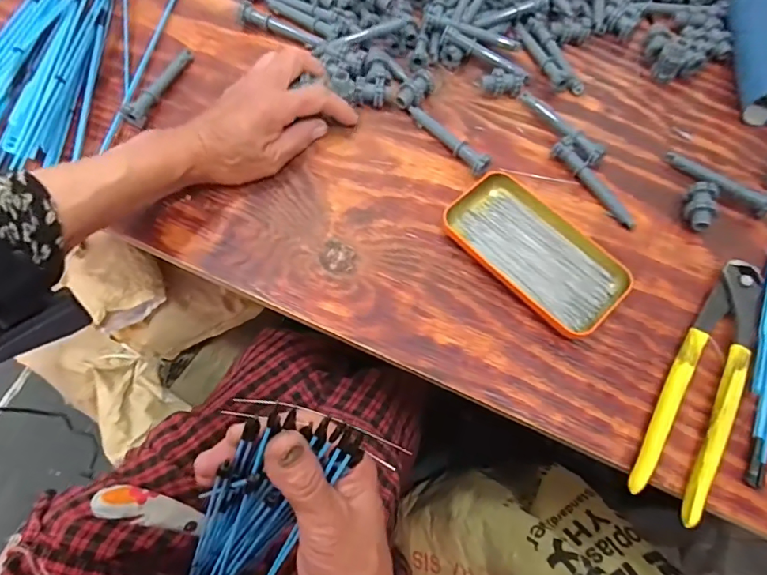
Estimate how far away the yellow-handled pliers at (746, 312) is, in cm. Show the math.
Edge pixels: (763, 290), (681, 521)
True span across the view ≈ 17.8 cm
Apparent span = √((763 − 681)² + (521 − 290)²) = 245 px
Focal length ≈ 490 px
Distance from the camera = focal length × true span / apparent span = 490 × 17.8 / 245 = 35.6 cm
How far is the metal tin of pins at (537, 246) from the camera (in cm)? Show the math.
Edge pixels: (467, 190), (608, 315)
True span across the view ≈ 14.9 cm
Apparent span = √((608 − 467)² + (315 − 190)²) = 188 px
Distance from the camera = focal length × true span / apparent span = 490 × 14.9 / 188 = 38.8 cm
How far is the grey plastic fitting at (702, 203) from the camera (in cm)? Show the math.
Edge pixels: (700, 181), (700, 232)
True span across the view ≈ 4.3 cm
Apparent span = 232 − 181 = 51 px
Distance from the camera = focal length × true span / apparent span = 490 × 4.3 / 51 = 41.3 cm
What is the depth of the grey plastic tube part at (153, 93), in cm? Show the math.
Edge pixels: (184, 49), (129, 123)
True span across the view ≈ 8.3 cm
Apparent span = √((184 − 129)² + (123 − 49)²) = 92 px
Distance from the camera = focal length × true span / apparent span = 490 × 8.3 / 92 = 44.2 cm
